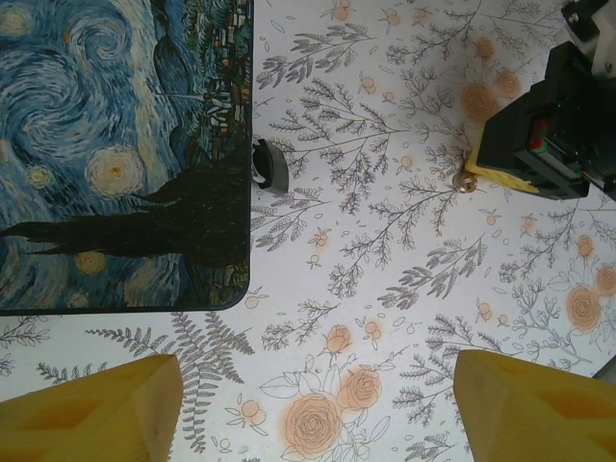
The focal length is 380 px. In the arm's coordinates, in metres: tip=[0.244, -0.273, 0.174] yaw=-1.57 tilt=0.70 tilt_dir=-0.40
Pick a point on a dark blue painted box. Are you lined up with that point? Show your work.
Dark blue painted box: at (115, 144)
Going straight down, the gripper lands at: (241, 328)
Offset right in the picture ≈ -0.066 m
Offset up in the picture ≈ 0.086 m
Picture right, in the arm's axes = (cos(yaw), sin(yaw)) = (cos(-1.57), sin(-1.57)) = (0.001, -1.000)
Picture up, in the arm's axes = (-sin(yaw), cos(yaw)) = (1.000, 0.001)
Move = offset right * picture right + offset up * picture up = -0.066 * (0.001, -1.000) + 0.086 * (1.000, 0.001) = (0.086, 0.066) m
Goal = tip + move = (0.244, -0.273) + (0.086, 0.066) = (0.330, -0.207) m
Distance to move = sqrt(0.086^2 + 0.066^2) = 0.108 m
Lined up (within 0.02 m)? 0.108 >= 0.02, so no
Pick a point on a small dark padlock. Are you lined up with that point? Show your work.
Small dark padlock: at (269, 166)
Going straight down, the gripper lands at: (241, 328)
Offset right in the picture ≈ 0.012 m
Offset up in the picture ≈ 0.099 m
Picture right, in the arm's axes = (cos(yaw), sin(yaw)) = (cos(-1.57), sin(-1.57)) = (0.001, -1.000)
Picture up, in the arm's axes = (-sin(yaw), cos(yaw)) = (1.000, 0.001)
Move = offset right * picture right + offset up * picture up = 0.012 * (0.001, -1.000) + 0.099 * (1.000, 0.001) = (0.099, -0.012) m
Goal = tip + move = (0.244, -0.273) + (0.099, -0.012) = (0.343, -0.285) m
Distance to move = sqrt(0.099^2 + (-0.012)^2) = 0.100 m
Lined up (within 0.02 m)? 0.100 >= 0.02, so no
